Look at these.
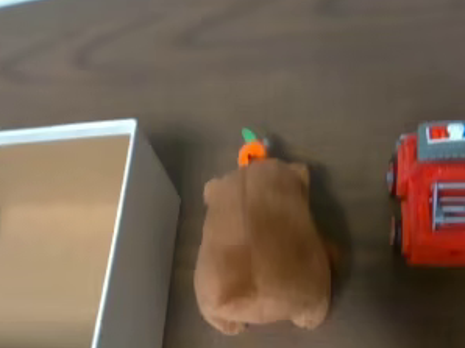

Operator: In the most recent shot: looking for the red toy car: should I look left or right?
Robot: right
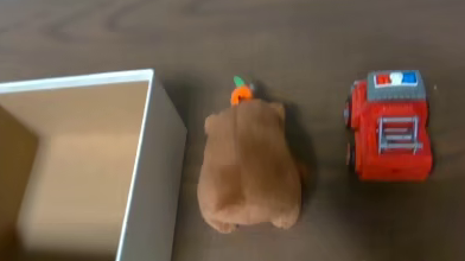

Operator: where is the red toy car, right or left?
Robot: right
